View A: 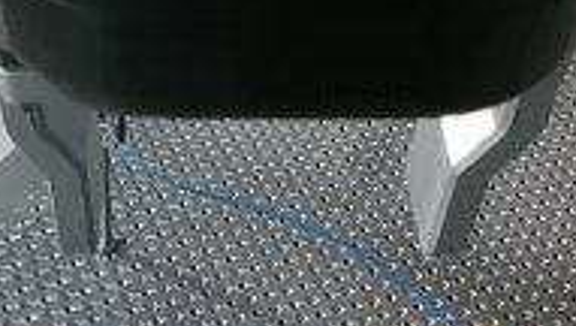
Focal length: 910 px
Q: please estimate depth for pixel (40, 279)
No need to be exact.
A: Judging by eye, pixel (40, 279) is 0.66 m from the camera.
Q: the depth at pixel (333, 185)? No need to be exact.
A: The camera sees pixel (333, 185) at a depth of 0.76 m.
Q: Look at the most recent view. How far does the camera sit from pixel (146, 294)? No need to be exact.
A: From the lens, pixel (146, 294) is about 0.65 m away.
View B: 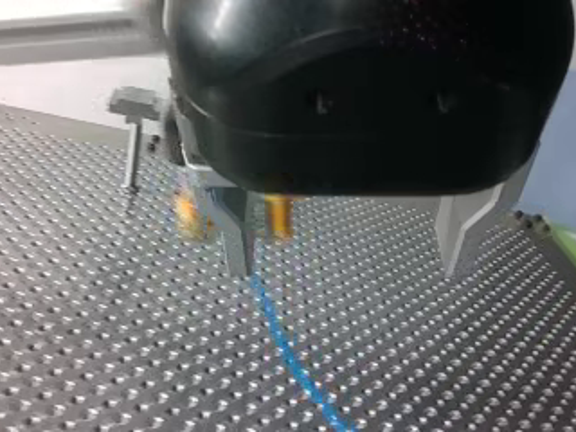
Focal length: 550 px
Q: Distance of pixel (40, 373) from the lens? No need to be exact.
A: Pixel (40, 373) has a depth from the camera of 0.36 m.
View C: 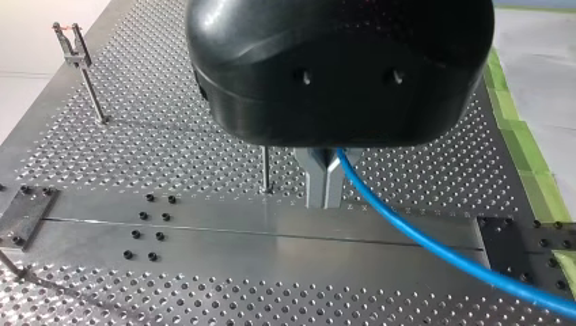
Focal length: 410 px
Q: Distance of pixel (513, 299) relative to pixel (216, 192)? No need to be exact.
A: The vector from pixel (216, 192) to pixel (513, 299) has a length of 0.40 m.
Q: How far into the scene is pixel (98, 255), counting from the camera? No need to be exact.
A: The distance between the lens and pixel (98, 255) is 0.51 m.
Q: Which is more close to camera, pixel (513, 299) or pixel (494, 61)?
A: In the depth comparison of pixel (513, 299) and pixel (494, 61), the closer one is pixel (513, 299).
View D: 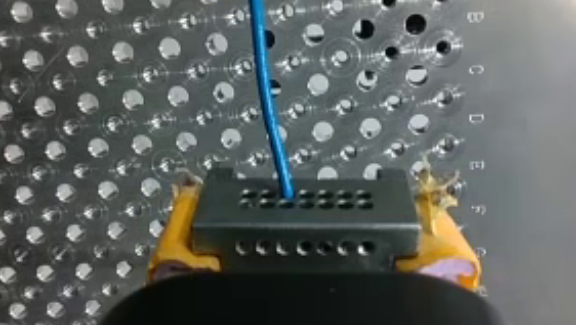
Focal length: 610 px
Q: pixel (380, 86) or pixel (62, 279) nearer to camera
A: From the camera's viewpoint, the closer of pixel (380, 86) and pixel (62, 279) is pixel (380, 86).
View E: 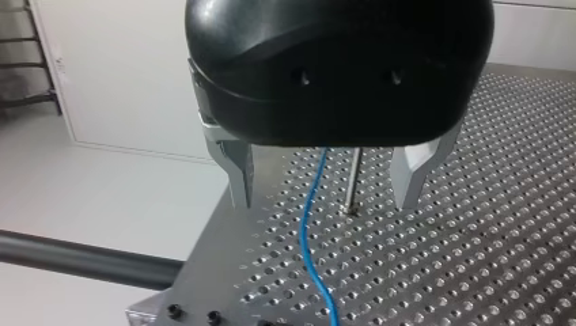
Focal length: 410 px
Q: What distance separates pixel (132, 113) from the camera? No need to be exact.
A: In this image, the depth of pixel (132, 113) is roughly 1.57 m.
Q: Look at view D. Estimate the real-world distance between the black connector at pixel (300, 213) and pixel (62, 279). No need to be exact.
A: The distance of the black connector at pixel (300, 213) from pixel (62, 279) is about 0.22 m.
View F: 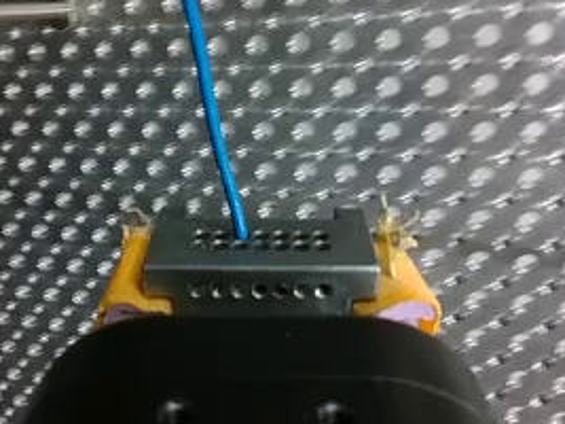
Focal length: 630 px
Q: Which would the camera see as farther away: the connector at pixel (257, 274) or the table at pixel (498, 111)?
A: As for the connector at pixel (257, 274) and the table at pixel (498, 111), the farther away is the table.
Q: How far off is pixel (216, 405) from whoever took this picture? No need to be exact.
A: The distance between the lens and pixel (216, 405) is 0.07 m.
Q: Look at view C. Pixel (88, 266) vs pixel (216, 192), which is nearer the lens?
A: The nearer to the camera, of pixel (88, 266) and pixel (216, 192), is pixel (88, 266).
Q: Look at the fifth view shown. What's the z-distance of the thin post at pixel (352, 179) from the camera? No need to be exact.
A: Measured from the camera, the thin post at pixel (352, 179) is 0.40 m away.
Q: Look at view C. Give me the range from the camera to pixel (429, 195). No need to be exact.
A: The range from the camera to pixel (429, 195) is 0.59 m.
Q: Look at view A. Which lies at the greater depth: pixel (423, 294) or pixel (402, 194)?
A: Of pixel (423, 294) and pixel (402, 194), the more distant from the viewpoint is pixel (402, 194).
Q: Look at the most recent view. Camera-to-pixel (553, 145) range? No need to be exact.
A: Along the camera's viewing axis, pixel (553, 145) is 0.27 m out.
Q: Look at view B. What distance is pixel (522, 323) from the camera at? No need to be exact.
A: Seen from the camera, pixel (522, 323) lies at a depth of 0.54 m.
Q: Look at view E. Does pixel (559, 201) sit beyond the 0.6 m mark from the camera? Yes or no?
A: No
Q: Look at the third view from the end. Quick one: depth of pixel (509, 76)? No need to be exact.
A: In camera coordinates, pixel (509, 76) has a depth of 0.24 m.
